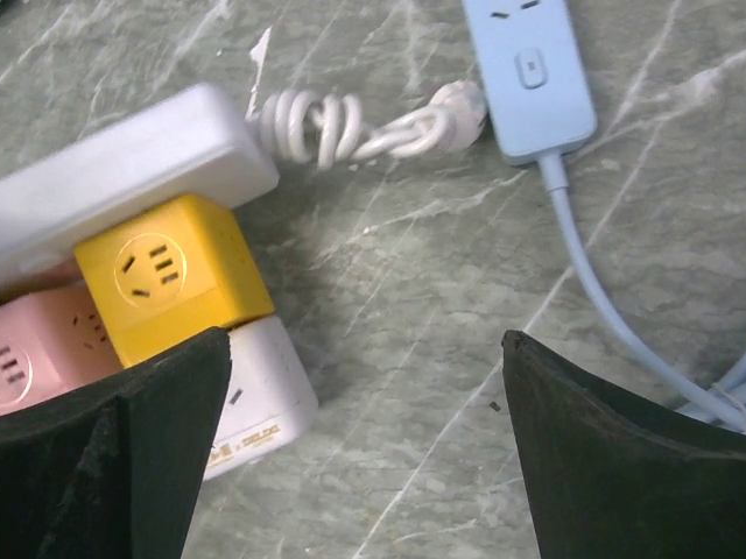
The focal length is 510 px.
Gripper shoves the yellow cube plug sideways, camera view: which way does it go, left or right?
left
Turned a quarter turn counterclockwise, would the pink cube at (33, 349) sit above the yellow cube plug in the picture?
no
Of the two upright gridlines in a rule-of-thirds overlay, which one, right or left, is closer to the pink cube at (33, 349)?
left
